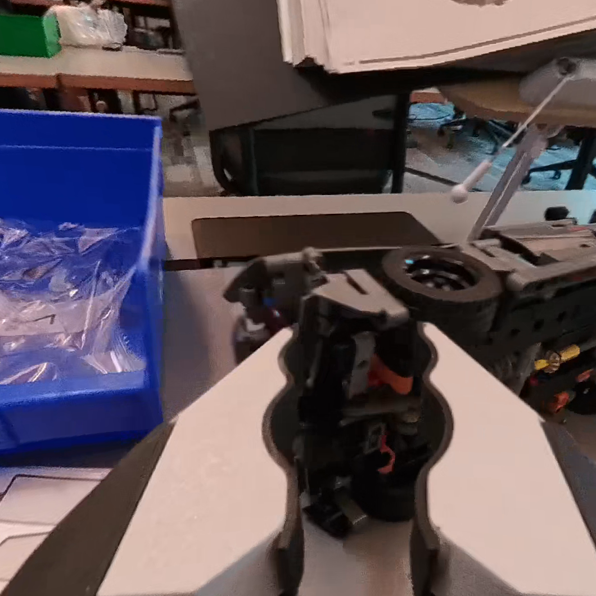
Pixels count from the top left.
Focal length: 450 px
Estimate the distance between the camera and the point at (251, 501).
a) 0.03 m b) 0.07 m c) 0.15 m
b
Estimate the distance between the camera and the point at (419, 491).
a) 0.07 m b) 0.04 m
a
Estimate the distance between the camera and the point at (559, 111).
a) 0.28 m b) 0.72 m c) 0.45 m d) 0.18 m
a
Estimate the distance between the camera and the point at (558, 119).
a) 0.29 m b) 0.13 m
a
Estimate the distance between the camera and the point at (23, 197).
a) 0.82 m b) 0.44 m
b
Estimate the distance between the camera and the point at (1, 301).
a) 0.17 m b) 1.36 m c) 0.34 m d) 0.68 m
c
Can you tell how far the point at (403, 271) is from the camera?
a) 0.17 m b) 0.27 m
a
